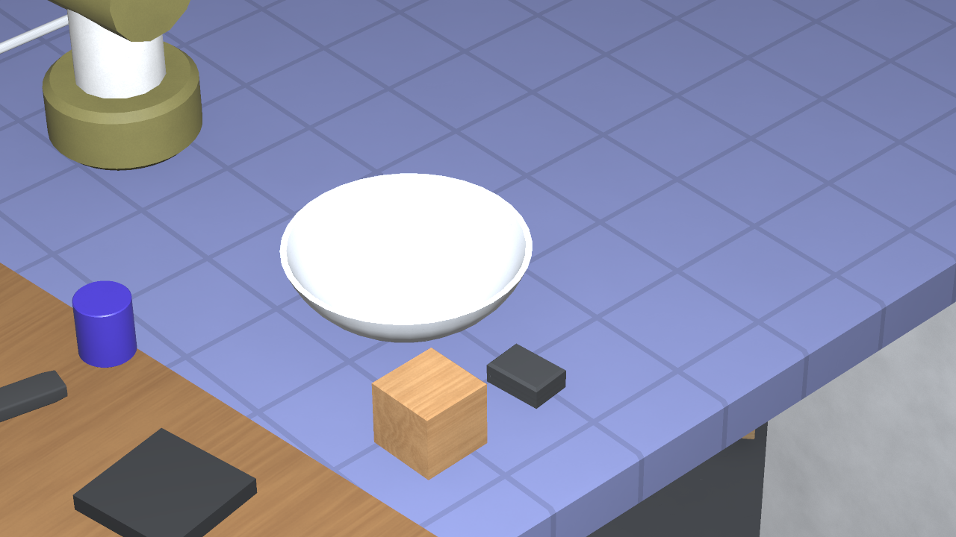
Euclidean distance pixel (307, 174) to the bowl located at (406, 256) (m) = 0.09
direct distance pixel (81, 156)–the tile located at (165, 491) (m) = 0.26
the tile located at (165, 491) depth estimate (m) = 1.19
